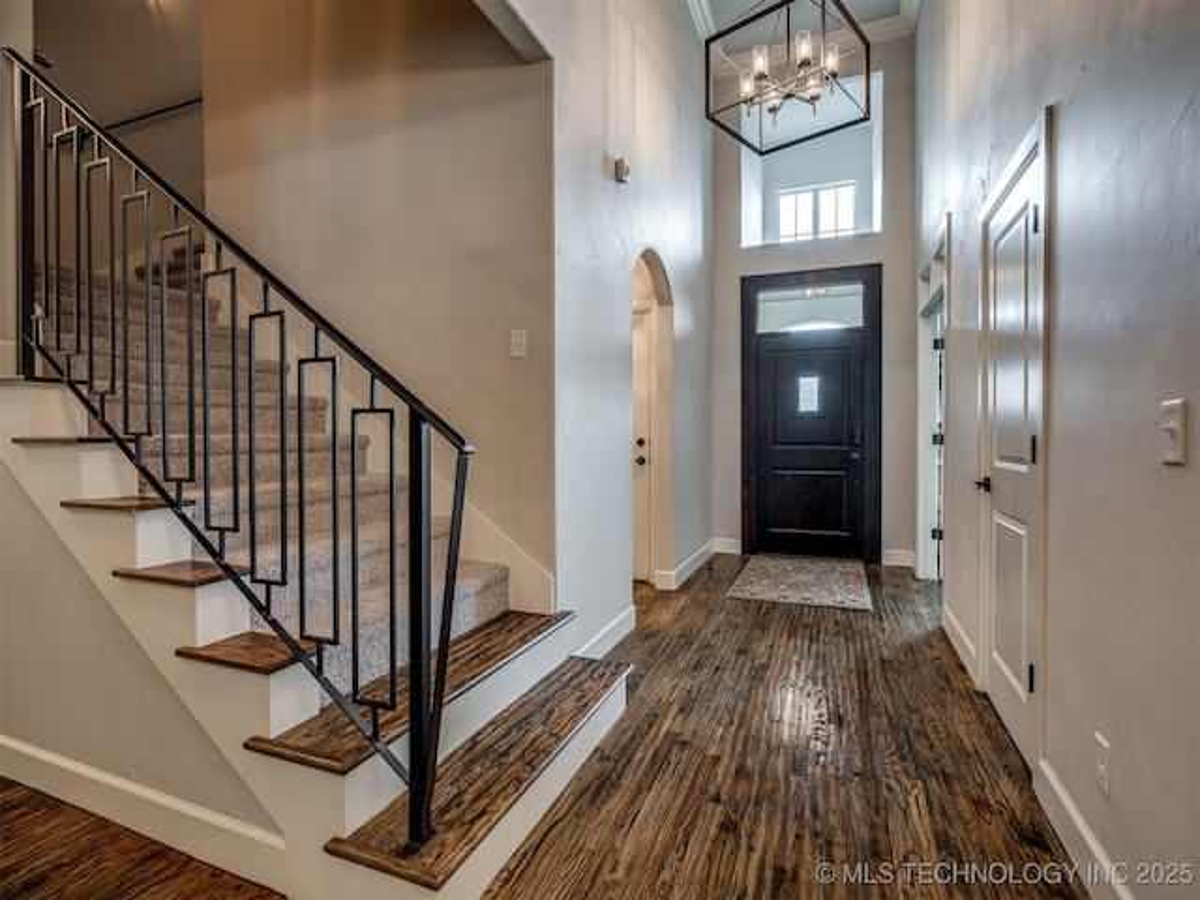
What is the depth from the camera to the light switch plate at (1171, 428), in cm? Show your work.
Opposite edges: (1173, 398), (1173, 466)
True span across the line of sight ~ 13.2 cm
Span in the image = 466 - 398 = 68 px
Focal length ~ 610 px
Distance from the camera = focal length * true span / span in the image = 610 * 13.2 / 68 = 118.4 cm
